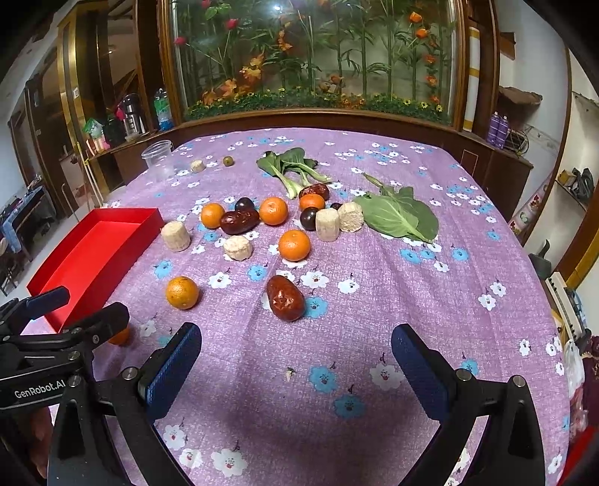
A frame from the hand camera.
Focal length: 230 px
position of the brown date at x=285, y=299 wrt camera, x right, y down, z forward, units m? [-0.009, 0.034, 0.185]
